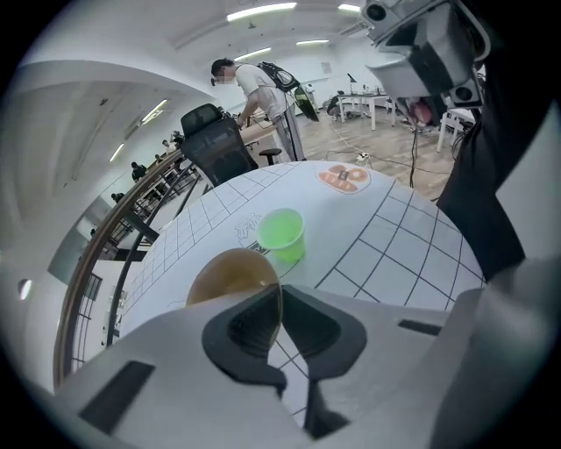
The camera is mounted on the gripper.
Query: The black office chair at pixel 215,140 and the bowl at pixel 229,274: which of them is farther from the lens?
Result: the black office chair
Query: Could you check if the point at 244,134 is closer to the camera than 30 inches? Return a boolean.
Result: false
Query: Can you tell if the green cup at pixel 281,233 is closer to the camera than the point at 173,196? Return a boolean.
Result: true
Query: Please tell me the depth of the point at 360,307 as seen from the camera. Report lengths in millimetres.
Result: 61 millimetres
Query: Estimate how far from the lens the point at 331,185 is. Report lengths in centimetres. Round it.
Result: 32 centimetres
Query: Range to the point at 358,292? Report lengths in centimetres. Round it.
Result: 16 centimetres
